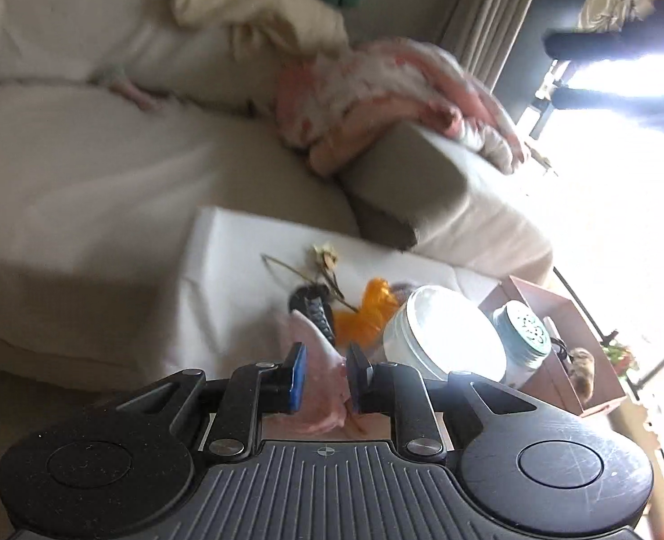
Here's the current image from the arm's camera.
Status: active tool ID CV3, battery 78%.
Estimate how far the pale green perforated lid at column 526, row 330 lies from the point at column 233, row 263 in the physical scene.
Answer:
Around 0.272 m.
What's the range from the camera to the spot at column 280, row 394?
Answer:
Around 0.090 m.
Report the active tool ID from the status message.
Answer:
The active tool ID is CV3.
What's the depth to the pale green perforated lid at column 526, row 330?
Answer:
Around 0.265 m.
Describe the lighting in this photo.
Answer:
Bright daylight from the right overexposes that side of the photo, while the rest is dimmer.
what depth is the point at column 233, row 263 at
Answer:
Around 0.290 m.
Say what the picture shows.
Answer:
A black gripper points toward a white-covered surface holding a dried flower, an orange object, a white-lidded container, a jar and a pink box, with a pale fabric-covered sofa behind.
